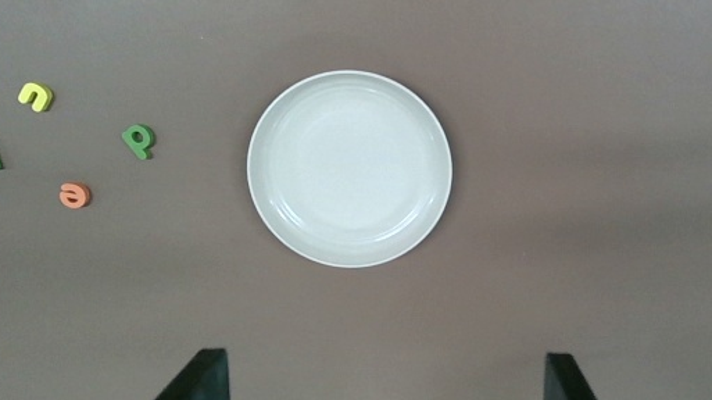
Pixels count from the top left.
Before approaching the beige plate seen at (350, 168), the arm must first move 6.3 cm to the left and 1.6 cm up.
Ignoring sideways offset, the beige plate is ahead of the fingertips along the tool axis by 38.4 cm.
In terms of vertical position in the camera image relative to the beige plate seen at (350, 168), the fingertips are further down.
